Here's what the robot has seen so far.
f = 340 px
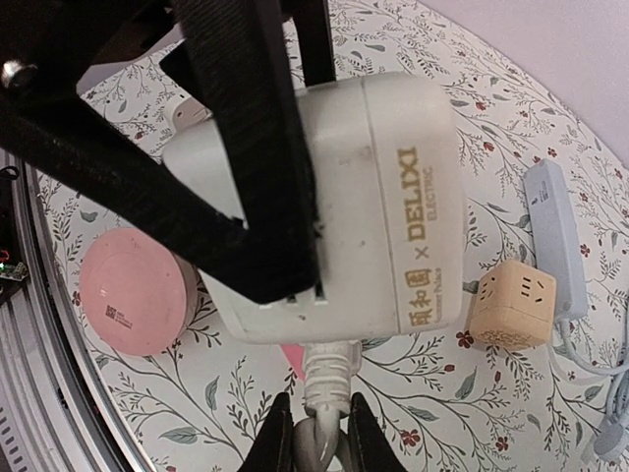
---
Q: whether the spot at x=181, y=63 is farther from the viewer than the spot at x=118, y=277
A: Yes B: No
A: B
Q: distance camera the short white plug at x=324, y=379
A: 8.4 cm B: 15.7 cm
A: A
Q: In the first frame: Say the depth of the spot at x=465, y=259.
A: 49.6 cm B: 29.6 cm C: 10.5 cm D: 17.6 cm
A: B
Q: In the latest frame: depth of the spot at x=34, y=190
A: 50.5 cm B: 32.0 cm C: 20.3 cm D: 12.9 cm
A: B
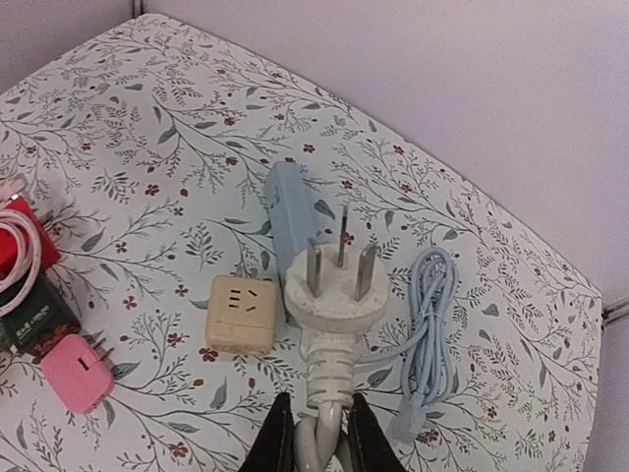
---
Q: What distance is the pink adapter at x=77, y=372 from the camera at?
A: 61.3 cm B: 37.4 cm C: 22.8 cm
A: C
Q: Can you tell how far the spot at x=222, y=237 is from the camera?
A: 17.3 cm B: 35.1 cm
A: B
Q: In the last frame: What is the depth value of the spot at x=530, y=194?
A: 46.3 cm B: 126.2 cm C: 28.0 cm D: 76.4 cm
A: A
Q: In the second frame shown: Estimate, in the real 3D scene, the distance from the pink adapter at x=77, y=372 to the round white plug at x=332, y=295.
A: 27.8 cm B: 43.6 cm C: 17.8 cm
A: A
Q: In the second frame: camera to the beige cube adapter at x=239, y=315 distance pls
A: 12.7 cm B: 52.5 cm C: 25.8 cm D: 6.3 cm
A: C
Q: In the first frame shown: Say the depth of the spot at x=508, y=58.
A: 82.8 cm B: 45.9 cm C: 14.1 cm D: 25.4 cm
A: B
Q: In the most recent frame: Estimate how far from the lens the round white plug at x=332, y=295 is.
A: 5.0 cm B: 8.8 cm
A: B
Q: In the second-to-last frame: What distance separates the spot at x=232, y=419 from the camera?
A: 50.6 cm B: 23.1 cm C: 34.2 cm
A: B
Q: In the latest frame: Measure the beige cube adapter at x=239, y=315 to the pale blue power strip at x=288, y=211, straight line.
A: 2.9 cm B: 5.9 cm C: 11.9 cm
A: C
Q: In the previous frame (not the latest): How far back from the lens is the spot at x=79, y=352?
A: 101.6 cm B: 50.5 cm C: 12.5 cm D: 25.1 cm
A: D
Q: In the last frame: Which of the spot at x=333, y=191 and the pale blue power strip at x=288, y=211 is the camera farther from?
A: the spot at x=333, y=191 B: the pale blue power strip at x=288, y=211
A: A
